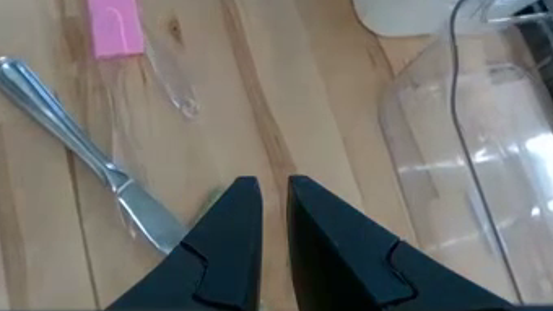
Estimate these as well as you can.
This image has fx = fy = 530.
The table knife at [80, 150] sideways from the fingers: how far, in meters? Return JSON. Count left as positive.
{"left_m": 0.099}
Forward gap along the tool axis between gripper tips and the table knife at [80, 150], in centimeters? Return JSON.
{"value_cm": 18.9}
